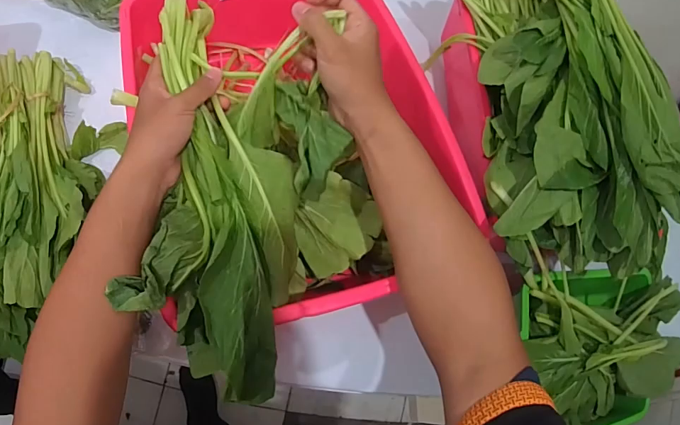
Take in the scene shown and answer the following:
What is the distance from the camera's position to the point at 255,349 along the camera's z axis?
0.357m

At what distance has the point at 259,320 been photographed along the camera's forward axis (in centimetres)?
36.4

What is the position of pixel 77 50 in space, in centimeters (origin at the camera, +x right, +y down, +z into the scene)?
(-42.4, -26.2, 58.4)

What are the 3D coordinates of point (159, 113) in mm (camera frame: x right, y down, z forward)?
(-162, -89, 364)

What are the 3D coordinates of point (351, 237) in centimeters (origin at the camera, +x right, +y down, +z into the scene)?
(1.3, 2.7, 49.1)

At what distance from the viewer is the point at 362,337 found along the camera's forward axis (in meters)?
0.549

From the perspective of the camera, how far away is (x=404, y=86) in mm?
525

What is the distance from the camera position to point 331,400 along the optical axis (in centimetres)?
135.8

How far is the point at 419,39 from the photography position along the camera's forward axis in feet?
2.431

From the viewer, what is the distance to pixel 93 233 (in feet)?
1.035

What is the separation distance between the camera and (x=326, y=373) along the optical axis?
1.735 ft

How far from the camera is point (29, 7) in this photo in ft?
1.936
